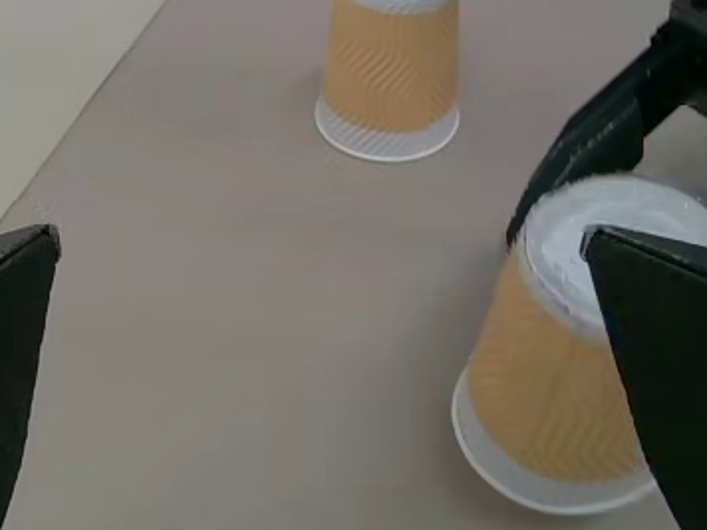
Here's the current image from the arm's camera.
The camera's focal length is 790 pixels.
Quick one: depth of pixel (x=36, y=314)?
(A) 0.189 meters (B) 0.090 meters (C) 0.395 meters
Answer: B
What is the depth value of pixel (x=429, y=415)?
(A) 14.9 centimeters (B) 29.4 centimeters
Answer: B
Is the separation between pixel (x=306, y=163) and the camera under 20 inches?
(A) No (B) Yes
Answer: B
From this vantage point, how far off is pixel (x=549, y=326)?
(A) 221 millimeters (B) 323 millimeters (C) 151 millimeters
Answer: A
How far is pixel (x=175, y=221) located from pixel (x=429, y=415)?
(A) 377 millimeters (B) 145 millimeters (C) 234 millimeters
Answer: B
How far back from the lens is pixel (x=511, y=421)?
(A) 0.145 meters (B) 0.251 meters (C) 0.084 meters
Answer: B
